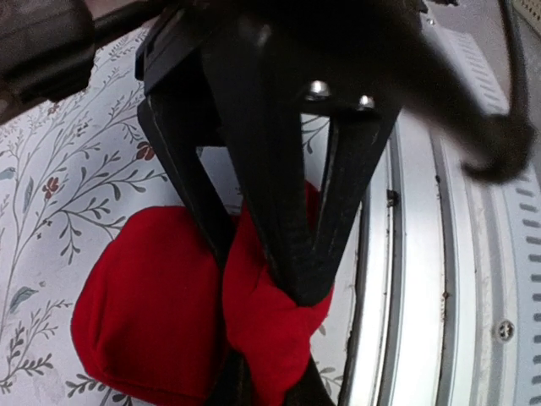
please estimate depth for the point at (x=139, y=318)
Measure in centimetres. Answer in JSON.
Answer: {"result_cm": 10.4}
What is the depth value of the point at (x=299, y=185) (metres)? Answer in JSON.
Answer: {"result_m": 0.068}
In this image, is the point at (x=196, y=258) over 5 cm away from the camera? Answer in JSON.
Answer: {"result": true}
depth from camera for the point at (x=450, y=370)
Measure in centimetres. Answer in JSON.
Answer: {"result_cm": 9.3}
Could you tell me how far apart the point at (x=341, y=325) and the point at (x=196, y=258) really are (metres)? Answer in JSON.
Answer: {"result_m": 0.066}
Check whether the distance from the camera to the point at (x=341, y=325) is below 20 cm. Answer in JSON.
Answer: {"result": true}
